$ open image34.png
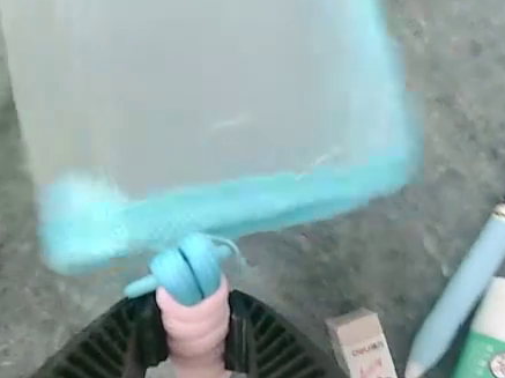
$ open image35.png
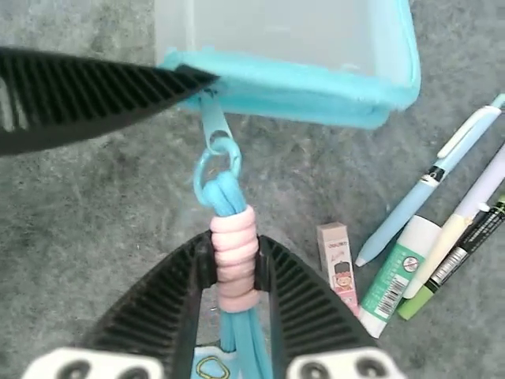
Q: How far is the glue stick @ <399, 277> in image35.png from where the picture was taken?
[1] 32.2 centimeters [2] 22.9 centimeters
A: 2
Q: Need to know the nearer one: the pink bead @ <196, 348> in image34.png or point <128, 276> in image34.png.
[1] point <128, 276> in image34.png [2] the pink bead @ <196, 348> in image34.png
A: 2
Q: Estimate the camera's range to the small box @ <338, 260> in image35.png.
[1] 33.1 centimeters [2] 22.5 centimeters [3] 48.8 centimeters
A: 2
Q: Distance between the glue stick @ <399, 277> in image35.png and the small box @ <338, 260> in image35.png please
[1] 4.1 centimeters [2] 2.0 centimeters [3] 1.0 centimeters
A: 1
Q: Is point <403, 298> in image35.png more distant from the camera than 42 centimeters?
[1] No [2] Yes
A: 1
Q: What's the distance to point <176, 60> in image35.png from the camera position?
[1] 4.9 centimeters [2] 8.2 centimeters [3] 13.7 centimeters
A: 3
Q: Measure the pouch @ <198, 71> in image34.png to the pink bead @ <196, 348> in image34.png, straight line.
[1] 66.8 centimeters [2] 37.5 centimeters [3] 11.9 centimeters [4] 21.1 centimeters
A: 3
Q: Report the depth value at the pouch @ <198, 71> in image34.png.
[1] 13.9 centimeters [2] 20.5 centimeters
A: 2
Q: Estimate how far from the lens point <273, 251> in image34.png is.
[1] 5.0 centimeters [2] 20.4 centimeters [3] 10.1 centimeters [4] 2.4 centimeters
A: 2
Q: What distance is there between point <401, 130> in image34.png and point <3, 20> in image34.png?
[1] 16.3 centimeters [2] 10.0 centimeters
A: 1
